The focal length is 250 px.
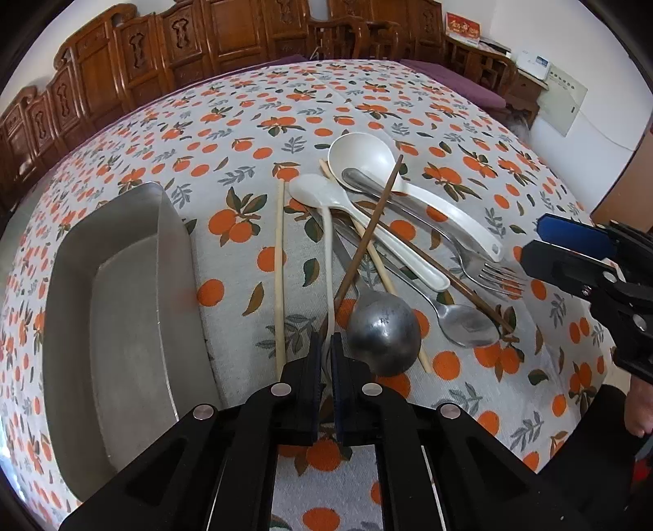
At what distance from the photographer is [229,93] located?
35.3 centimetres

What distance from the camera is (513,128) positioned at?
3.500 feet

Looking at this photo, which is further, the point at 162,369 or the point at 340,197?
the point at 340,197

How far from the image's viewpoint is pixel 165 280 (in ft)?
0.368

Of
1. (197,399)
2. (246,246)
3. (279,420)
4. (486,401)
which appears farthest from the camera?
(246,246)

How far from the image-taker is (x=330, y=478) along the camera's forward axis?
108 millimetres

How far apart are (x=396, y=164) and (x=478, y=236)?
0.308ft

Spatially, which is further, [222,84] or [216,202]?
[222,84]

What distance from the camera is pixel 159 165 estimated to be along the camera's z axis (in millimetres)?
243

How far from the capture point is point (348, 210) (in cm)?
18.0

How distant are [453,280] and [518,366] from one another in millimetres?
84

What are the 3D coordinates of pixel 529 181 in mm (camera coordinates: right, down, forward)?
(278, -131, 240)

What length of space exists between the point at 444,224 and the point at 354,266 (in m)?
0.093

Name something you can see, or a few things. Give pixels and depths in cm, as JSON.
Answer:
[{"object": "grey rectangular tray", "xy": [123, 311], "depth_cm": 14.9}, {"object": "round metal ladle", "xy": [384, 331], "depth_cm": 13.4}, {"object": "white plastic fork", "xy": [329, 262], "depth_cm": 17.4}, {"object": "metal fork", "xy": [496, 278], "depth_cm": 16.8}, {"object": "white spoon", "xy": [323, 194], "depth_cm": 18.5}, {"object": "metal spoon", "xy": [469, 325], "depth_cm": 15.1}]

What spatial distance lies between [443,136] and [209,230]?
11.98 inches

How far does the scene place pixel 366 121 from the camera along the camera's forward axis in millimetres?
275

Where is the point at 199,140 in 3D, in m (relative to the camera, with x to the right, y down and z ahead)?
(-0.167, -0.180, 0.263)

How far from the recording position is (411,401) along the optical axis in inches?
5.07
